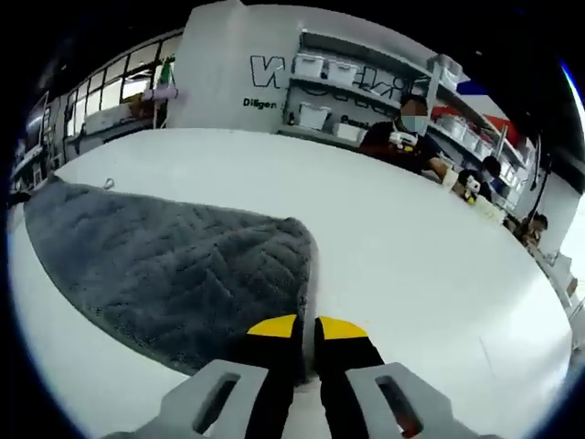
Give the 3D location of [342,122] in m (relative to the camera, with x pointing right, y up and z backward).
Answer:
(0.508, 1.385, -2.201)

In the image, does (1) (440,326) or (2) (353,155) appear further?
(2) (353,155)

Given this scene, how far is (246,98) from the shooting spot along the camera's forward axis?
1999 millimetres

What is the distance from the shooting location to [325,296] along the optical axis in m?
0.147

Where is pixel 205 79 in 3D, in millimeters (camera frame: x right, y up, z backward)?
(-1265, 1943, -1698)

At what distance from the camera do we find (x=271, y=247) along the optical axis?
16.4cm

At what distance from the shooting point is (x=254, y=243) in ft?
0.540

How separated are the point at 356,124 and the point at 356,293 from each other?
257.6 centimetres

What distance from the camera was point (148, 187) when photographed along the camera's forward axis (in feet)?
0.763

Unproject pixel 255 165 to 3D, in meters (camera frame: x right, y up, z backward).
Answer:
(-0.099, 0.131, -0.380)

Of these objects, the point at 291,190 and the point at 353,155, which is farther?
the point at 353,155

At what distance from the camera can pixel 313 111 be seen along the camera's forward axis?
1756mm

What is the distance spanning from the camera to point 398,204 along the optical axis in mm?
370

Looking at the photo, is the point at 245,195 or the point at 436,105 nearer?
the point at 245,195

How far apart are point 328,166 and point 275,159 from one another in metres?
0.138

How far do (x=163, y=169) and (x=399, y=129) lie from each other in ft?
4.653

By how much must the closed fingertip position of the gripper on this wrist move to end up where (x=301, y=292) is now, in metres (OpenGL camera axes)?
(-0.013, 0.010, -0.007)

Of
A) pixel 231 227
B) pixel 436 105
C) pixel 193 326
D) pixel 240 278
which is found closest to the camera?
pixel 193 326

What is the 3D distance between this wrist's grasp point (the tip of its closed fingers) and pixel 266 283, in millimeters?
42

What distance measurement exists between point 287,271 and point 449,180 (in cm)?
102.8

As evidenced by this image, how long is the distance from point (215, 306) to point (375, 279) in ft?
0.477

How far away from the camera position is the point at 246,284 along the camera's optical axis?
131 millimetres

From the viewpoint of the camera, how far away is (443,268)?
0.217 metres

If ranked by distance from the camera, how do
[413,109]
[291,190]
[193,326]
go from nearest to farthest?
[193,326] < [291,190] < [413,109]

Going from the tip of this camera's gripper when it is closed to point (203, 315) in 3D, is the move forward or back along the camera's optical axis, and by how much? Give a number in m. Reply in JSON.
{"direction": "back", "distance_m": 0.022}

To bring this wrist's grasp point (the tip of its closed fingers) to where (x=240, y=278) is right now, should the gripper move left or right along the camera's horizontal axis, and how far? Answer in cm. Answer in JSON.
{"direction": "left", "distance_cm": 5.7}

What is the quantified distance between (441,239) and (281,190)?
300mm
